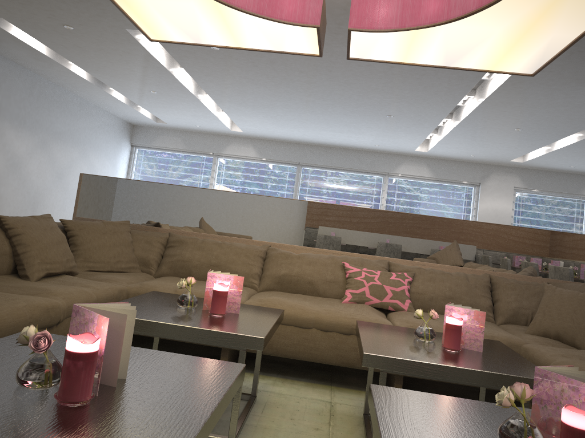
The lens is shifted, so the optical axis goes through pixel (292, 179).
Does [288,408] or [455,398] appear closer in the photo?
[455,398]

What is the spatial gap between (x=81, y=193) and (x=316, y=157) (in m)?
6.74

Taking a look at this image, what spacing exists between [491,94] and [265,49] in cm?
322

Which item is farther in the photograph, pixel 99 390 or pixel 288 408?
pixel 288 408

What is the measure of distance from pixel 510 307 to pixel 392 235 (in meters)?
0.86

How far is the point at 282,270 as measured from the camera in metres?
3.18

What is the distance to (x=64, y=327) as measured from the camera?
7.11 ft

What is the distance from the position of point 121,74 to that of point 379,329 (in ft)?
18.1

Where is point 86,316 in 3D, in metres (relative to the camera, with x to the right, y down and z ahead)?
(-0.46, 0.30, 1.12)

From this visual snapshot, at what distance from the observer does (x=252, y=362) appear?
2.94 m

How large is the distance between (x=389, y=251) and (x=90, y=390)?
269 cm

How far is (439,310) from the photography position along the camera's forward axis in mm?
3049

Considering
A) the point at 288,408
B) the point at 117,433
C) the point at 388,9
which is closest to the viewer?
the point at 117,433

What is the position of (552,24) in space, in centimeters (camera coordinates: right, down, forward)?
(122, -73, 238)

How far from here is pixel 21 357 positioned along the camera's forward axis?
48.2 inches

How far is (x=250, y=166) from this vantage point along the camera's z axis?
10383mm

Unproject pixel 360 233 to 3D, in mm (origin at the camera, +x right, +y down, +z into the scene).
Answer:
(474, 377, 3505)

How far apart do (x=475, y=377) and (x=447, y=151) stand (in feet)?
25.3

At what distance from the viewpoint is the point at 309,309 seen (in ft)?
8.84

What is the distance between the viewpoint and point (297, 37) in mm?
2947

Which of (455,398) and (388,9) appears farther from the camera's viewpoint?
(388,9)

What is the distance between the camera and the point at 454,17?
7.99 ft

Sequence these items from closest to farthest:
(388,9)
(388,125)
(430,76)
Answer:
1. (388,9)
2. (430,76)
3. (388,125)
